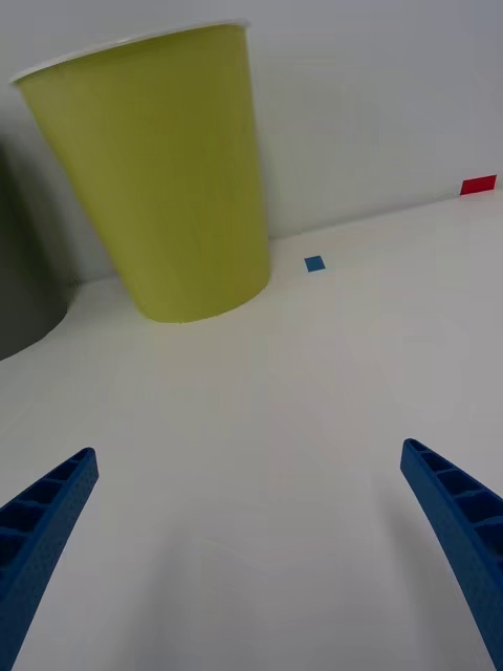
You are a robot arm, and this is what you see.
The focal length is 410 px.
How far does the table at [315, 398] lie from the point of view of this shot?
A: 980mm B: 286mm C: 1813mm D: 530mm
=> B
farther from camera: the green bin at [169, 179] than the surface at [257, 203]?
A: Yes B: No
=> B
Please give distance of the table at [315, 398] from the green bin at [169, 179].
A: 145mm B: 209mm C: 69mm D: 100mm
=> B
